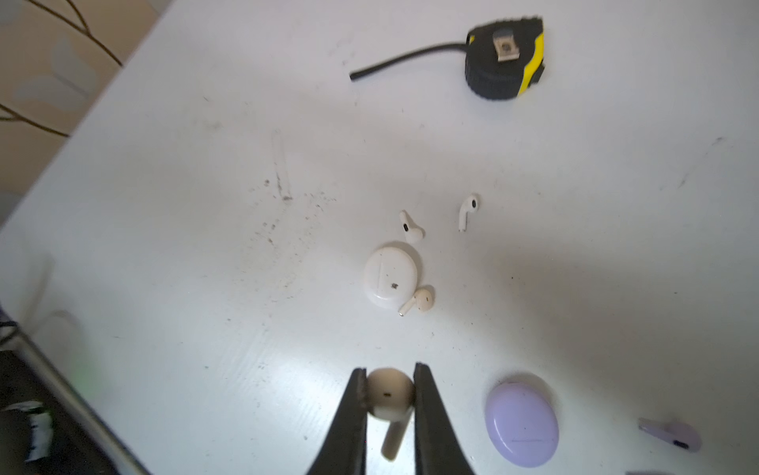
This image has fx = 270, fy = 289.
Q: If the robot shifts sideways to the camera's right, does it go away from or toward the lavender earbud at column 669, row 437? Answer in JSON.
A: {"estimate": "toward"}
Q: Suppose a toy car drives from the lavender earbud at column 669, row 437 straight to the photo's left side. Does it have to cross the middle of the photo? Answer in JSON.
A: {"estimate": "yes"}
